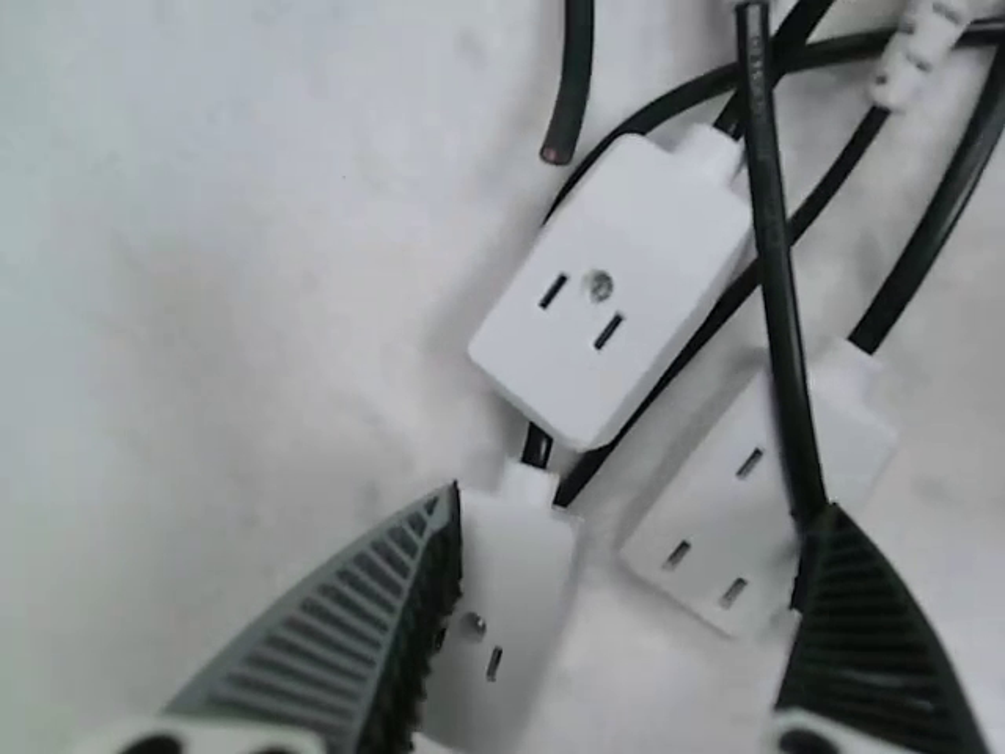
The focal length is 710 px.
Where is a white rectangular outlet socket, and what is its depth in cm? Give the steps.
Pixel: (630, 266)
Edge pixels: (522, 409), (700, 171)
Size in pixels = √((700 - 522)² + (409 - 171)²) = 297 px
True size ≈ 4.8 cm
Distance = focal length · true size / size in pixels = 710 · 4.8 / 297 = 11.5 cm
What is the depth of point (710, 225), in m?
0.116
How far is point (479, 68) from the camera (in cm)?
12.0
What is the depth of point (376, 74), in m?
0.124
